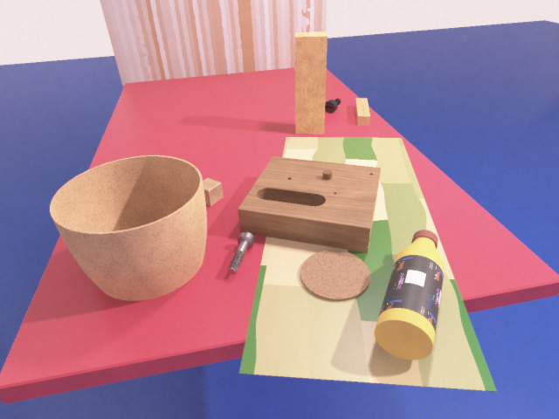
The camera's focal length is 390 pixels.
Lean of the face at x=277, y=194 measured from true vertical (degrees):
0
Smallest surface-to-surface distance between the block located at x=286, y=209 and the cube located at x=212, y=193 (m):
0.061
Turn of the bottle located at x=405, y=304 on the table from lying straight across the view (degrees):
66
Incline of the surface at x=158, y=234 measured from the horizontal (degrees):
89
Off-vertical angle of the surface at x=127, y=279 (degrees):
9
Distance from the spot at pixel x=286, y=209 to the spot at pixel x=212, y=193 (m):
0.143
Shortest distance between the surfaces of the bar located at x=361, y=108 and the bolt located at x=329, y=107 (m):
0.036
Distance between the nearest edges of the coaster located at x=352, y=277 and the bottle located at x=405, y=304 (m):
0.028
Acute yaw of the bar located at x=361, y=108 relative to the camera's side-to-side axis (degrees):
83
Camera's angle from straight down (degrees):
55
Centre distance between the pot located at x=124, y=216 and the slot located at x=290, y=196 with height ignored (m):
0.205
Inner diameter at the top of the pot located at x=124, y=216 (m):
0.163
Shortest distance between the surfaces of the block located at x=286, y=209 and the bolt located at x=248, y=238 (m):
0.021
